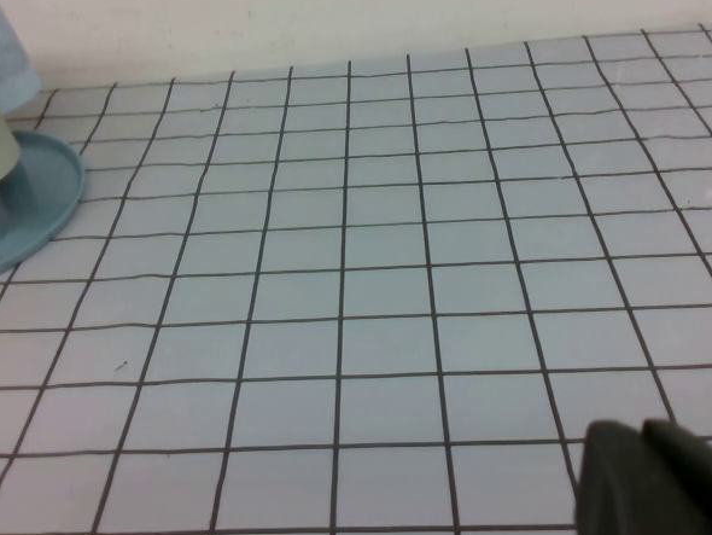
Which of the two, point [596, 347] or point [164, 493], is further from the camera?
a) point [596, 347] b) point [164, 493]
a
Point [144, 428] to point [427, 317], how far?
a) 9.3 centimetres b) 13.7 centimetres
b
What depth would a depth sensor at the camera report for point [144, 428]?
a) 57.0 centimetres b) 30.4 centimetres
b
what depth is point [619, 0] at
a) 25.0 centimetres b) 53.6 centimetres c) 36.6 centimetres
b
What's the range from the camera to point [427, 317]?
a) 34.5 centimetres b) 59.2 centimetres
a
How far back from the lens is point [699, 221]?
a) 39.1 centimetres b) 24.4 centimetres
a
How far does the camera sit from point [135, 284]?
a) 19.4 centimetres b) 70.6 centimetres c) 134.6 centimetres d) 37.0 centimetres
d
